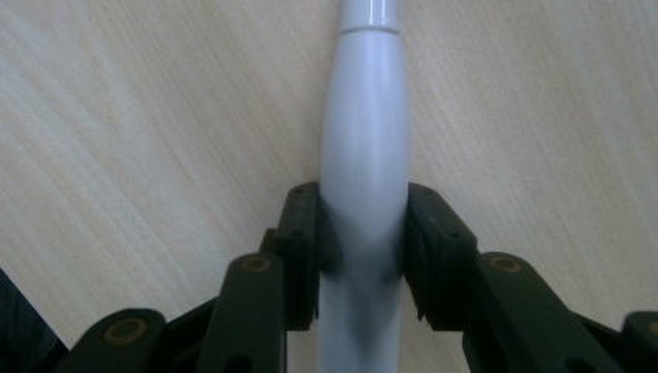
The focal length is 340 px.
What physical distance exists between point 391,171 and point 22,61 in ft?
0.382

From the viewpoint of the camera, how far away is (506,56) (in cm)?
10.4

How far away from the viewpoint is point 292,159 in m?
0.110

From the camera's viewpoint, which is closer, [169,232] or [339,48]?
[339,48]

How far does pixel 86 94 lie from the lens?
105 mm

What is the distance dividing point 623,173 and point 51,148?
0.190m

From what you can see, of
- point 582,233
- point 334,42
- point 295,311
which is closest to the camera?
point 295,311

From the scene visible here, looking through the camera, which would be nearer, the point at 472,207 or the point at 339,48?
the point at 339,48

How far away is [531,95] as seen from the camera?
0.107 meters

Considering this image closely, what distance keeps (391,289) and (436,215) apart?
24mm

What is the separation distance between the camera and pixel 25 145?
4.27 inches

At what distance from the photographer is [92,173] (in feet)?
0.363

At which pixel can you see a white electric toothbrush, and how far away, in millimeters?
[365, 156], 82 millimeters

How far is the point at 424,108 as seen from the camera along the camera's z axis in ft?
0.352

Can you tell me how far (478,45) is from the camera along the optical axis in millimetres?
103

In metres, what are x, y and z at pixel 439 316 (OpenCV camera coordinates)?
(0.025, 0.029, 0.076)

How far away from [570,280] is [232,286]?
122mm

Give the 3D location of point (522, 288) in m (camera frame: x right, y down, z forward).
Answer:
(0.036, 0.019, 0.062)
